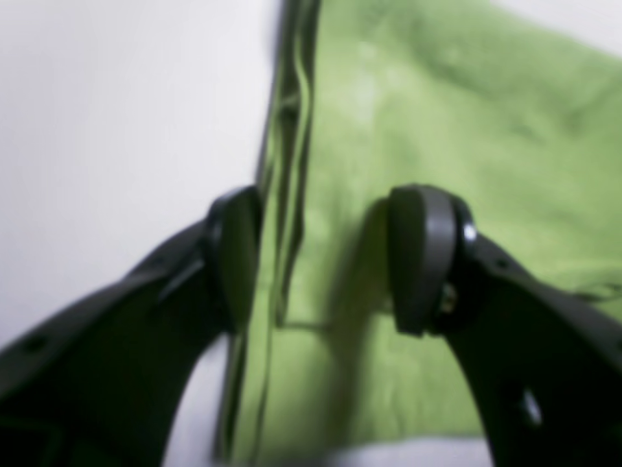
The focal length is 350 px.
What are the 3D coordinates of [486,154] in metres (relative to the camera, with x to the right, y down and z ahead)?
(0.065, -0.029, 0.127)

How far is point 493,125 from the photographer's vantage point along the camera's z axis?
126 mm

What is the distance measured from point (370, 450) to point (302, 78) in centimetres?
13.9

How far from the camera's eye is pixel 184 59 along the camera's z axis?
0.379 feet

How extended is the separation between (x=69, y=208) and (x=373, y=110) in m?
0.103

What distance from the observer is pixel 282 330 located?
11.9 cm

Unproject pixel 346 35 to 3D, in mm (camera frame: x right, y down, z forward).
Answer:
(11, -62, 111)

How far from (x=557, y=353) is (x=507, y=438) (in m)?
0.027

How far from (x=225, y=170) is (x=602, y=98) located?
0.148 meters

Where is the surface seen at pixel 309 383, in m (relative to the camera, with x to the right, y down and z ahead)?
(0.000, 0.053, 0.123)

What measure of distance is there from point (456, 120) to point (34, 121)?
136mm

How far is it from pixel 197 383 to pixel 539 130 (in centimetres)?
15.9

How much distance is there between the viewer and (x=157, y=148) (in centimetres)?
11.9

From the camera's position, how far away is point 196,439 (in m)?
0.138

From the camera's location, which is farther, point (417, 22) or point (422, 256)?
point (417, 22)

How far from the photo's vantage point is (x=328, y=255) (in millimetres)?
116

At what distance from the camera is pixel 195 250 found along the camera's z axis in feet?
0.281

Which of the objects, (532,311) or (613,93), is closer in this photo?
(532,311)

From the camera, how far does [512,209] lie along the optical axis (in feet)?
0.431

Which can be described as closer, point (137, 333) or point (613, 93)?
point (137, 333)

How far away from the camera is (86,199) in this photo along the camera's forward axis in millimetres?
117
